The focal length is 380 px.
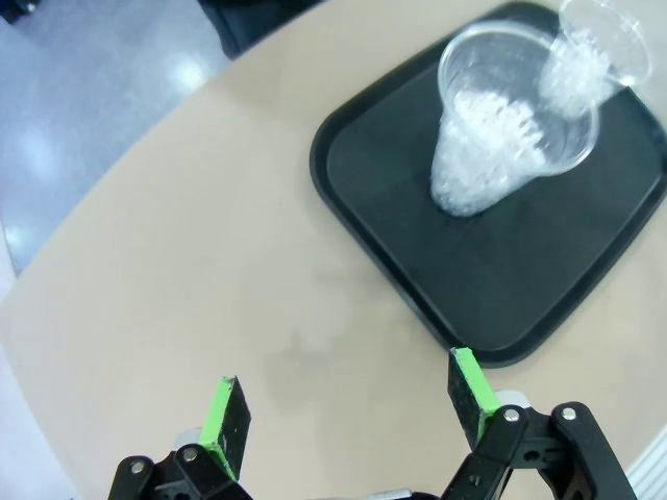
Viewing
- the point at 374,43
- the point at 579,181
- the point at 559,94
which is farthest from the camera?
the point at 374,43

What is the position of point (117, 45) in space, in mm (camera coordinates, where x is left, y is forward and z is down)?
(1173, 1462, -1173)

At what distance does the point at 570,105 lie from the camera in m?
0.172

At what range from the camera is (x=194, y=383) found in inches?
12.92

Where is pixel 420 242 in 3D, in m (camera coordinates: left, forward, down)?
(-0.066, 0.312, -0.023)

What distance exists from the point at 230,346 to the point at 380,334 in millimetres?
136

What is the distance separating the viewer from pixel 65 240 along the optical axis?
34.5 centimetres

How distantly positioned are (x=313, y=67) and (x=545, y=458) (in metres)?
0.368

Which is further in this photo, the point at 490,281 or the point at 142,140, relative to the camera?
the point at 142,140

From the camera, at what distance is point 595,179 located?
11.85 inches

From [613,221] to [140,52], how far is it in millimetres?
1978

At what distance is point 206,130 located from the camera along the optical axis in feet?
1.121

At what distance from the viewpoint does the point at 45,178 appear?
1.450 metres

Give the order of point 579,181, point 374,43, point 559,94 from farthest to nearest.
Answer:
point 374,43 → point 579,181 → point 559,94

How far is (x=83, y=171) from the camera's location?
4.668ft

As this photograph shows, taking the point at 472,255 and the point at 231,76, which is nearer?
the point at 472,255

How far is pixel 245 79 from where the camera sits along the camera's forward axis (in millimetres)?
340

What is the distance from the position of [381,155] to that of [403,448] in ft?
0.854

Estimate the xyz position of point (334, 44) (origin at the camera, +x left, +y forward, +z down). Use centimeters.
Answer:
(0.8, 33.6, -23.0)

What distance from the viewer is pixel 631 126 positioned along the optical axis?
299 mm

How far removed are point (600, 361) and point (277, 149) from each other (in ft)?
1.202

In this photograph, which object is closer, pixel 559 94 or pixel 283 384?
pixel 559 94

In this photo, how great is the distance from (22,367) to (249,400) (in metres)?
0.324
